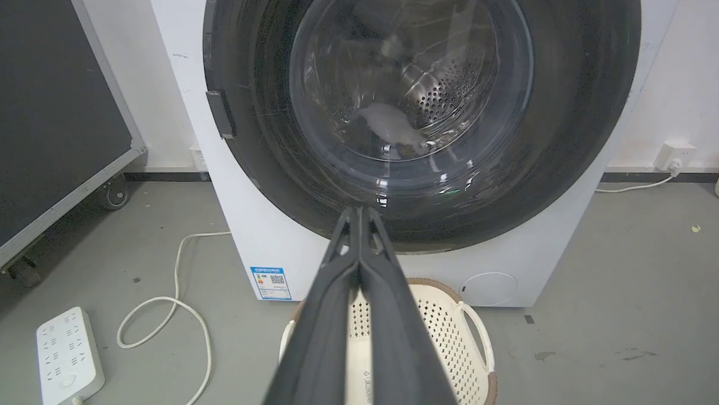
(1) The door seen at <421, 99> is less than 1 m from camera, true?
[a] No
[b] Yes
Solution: b
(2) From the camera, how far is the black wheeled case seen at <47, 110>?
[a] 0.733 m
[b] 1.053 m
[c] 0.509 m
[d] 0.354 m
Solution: a
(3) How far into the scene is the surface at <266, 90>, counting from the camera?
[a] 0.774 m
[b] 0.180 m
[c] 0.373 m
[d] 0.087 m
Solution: c
